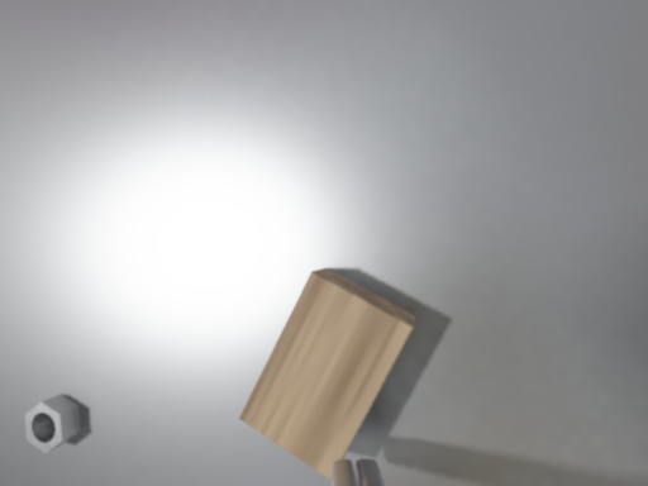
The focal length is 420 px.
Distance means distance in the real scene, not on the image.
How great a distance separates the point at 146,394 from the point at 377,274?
0.094 m

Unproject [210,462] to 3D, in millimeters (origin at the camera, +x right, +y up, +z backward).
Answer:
(-39, -75, -143)

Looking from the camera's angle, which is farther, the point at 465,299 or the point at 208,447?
the point at 208,447

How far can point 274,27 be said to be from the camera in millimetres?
137

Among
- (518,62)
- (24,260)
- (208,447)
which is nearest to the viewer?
(518,62)

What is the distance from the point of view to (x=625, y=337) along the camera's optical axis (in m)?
0.112

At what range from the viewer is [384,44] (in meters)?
0.128

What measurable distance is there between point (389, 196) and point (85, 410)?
137 millimetres

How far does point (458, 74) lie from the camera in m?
0.123

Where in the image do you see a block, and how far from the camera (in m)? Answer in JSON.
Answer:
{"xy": [327, 368], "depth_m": 0.115}

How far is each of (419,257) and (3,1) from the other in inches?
7.50

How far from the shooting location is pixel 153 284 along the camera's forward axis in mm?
149

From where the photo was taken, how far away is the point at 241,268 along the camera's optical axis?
140 millimetres

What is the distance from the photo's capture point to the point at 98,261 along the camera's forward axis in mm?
155

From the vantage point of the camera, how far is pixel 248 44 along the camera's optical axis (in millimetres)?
139

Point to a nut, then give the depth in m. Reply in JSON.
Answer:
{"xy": [44, 424], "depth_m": 0.157}

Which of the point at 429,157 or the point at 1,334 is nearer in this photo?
the point at 429,157

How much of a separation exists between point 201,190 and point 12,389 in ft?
0.372

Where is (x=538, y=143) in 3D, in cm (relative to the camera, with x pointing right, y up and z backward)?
(6.0, 2.8, -11.7)
